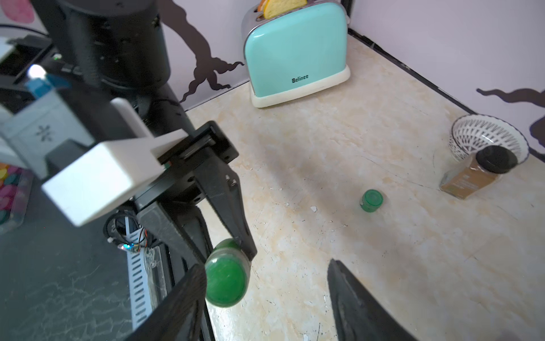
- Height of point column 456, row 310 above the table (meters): 0.000
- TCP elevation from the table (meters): 0.292
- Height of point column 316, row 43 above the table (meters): 0.140
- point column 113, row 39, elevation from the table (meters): 0.344
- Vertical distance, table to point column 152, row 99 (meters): 0.293
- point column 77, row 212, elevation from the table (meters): 0.337
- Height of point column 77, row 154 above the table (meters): 0.349
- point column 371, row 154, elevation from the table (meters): 0.000
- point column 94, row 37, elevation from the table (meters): 0.348
